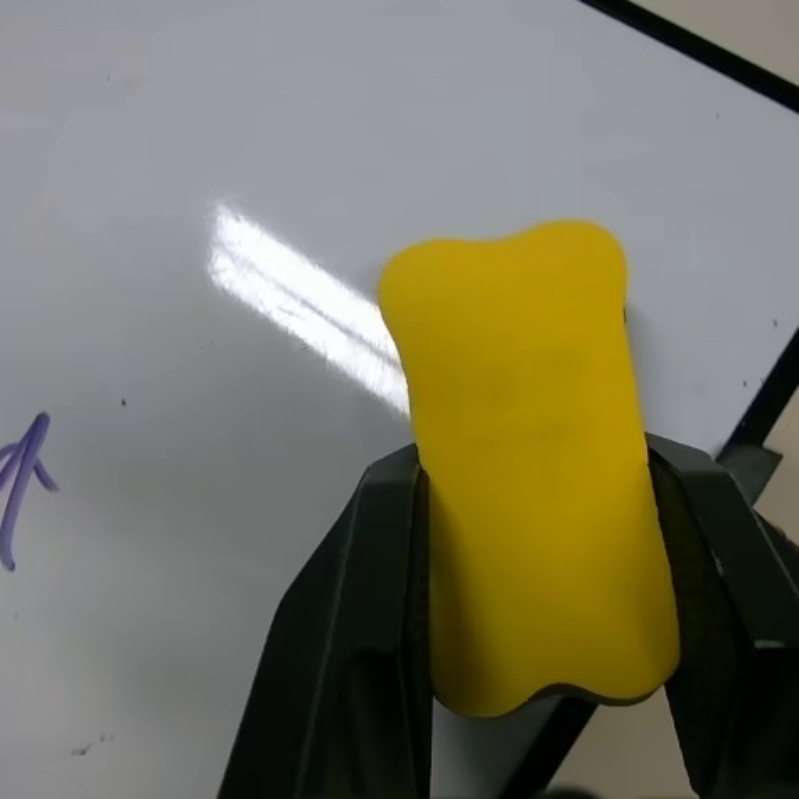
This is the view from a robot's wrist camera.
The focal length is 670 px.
**Quick question, how long is the eraser?**
6.3 cm

**Which is closest to the camera between the drawing and the eraser?**
the eraser

**The eraser to the drawing, how far?**
9.5 cm

